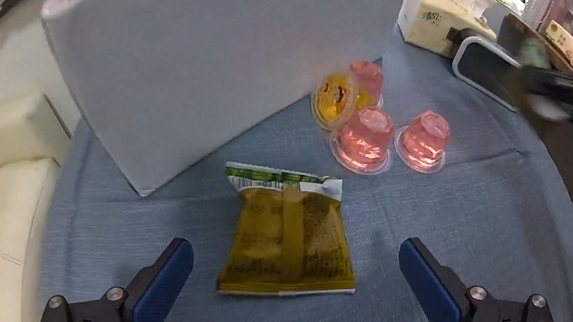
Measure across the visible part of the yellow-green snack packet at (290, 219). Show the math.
True size ≈ 6.4 cm
Opposite edges: (286, 295), (294, 171)
Size in the image = √((294 − 286)² + (295 − 171)²) = 124 px
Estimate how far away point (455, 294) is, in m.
0.07
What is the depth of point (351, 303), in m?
0.12
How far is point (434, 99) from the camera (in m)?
0.23
